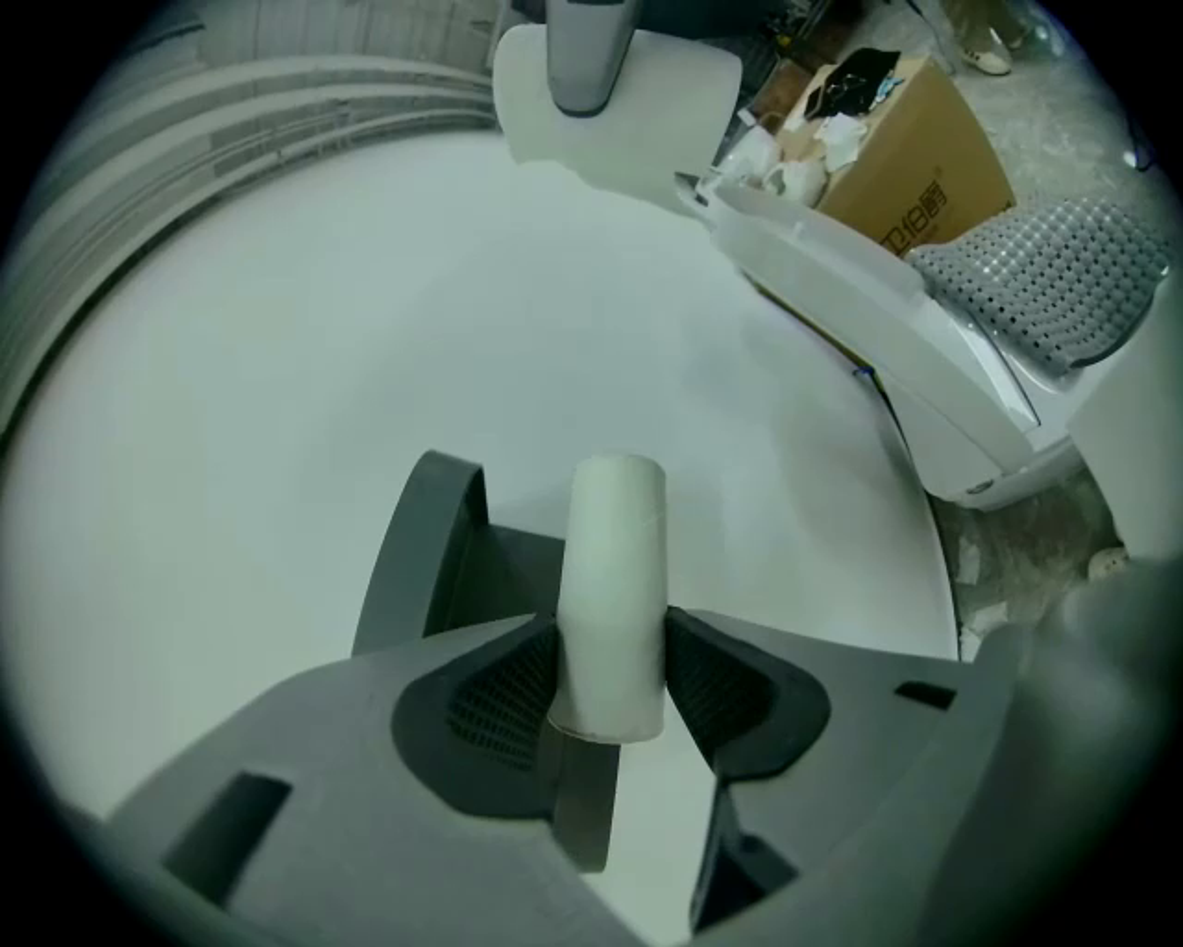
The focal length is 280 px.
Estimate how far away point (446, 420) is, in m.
0.20
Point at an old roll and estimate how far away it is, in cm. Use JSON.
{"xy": [614, 592], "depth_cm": 9.0}
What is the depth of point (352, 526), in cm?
14.4
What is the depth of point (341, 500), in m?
0.15
